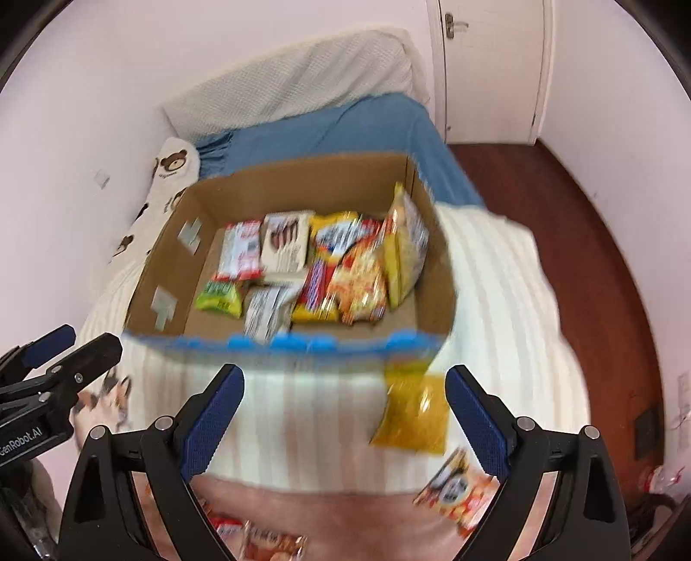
### Which of the two, the orange packet at (458,492) or the open cardboard box at (302,181), is further from the camera? Reply in plain English.
It would be the open cardboard box.

### Give me the range from the camera to the yellow packet at (415,414). (Unit: millimetres) Reply in plain English.
I'd say 248 millimeters.

### how far away is the spot at pixel (464,352) from the camera in this shot
(Unit: millimetres) Reply in plain English.
Approximately 276 millimeters.

